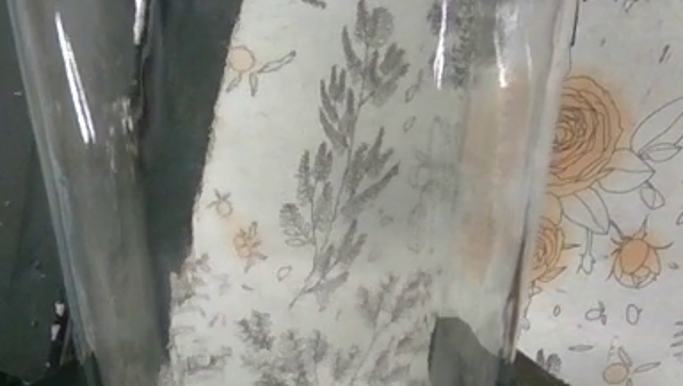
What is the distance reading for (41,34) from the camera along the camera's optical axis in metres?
0.236

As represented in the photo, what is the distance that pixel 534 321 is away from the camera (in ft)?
0.916

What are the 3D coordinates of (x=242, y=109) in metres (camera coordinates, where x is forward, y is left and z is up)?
(0.244, 0.032, 0.026)

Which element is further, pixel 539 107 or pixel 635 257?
pixel 635 257

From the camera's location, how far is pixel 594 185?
0.260 meters

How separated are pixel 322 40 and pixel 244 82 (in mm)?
28

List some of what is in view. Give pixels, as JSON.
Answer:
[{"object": "bottle", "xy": [310, 159]}]

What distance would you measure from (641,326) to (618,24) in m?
0.110

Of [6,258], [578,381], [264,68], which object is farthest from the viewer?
[578,381]

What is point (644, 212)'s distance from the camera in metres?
0.264

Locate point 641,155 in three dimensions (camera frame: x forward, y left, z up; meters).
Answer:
(0.256, -0.097, 0.012)

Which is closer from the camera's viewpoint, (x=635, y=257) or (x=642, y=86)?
(x=642, y=86)

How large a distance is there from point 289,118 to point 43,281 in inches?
4.24

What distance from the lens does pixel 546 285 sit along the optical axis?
0.274 m

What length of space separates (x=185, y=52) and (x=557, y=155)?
0.404 ft

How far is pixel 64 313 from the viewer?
27.5cm

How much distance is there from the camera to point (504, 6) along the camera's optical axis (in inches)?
9.32

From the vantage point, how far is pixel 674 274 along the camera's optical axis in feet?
0.896
